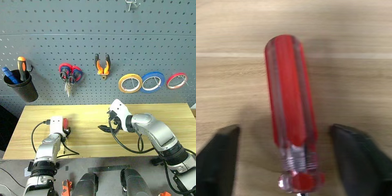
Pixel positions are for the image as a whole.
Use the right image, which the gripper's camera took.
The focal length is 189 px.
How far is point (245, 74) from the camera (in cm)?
12.6
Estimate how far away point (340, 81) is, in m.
0.117
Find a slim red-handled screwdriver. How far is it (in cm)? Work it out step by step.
Location: (292, 109)
Endpoints: (272, 129), (315, 122)
Span in pixels = sqrt((315 - 272)^2 + (129 - 122)^2) = 44 px
True span ≈ 2.3 cm
Depth = focal length * true span / span in pixels = 189 * 2.3 / 44 = 9.9 cm
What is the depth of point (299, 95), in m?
0.095
